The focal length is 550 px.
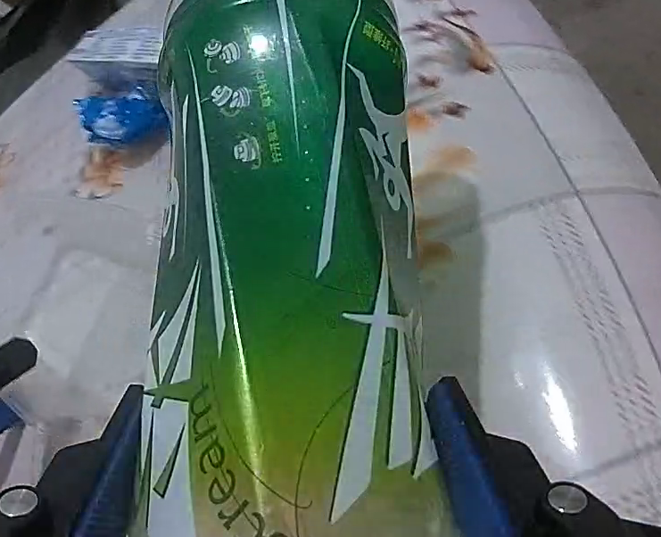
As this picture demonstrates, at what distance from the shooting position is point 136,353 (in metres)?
0.26

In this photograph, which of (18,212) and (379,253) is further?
(18,212)

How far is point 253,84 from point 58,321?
25.7cm

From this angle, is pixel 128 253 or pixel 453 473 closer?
pixel 453 473

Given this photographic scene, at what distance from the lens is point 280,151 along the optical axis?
108mm

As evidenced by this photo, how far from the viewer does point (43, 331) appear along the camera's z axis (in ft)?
1.03

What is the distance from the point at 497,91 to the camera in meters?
0.23

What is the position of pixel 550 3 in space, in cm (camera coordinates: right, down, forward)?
(41.1, -47.9, 86.4)

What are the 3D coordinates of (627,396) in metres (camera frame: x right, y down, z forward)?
(0.092, 0.039, 0.148)

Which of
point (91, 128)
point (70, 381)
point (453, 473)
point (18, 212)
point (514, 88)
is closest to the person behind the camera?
point (453, 473)

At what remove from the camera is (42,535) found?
6.7 cm

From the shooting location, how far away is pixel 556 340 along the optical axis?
0.547ft

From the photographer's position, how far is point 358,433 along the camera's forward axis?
8.8 centimetres

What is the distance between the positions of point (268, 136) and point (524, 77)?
0.549 ft

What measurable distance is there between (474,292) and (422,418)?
0.10 metres

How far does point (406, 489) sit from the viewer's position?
87mm

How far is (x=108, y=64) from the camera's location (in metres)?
0.35

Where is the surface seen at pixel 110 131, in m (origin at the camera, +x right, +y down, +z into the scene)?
(-0.139, -0.087, 0.321)

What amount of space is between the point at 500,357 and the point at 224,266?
0.359 feet

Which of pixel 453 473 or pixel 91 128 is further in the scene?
pixel 91 128

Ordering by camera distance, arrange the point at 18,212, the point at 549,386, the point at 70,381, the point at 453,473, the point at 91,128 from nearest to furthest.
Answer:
the point at 453,473 < the point at 549,386 < the point at 70,381 < the point at 91,128 < the point at 18,212

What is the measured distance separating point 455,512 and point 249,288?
55 millimetres

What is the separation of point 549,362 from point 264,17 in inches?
5.16
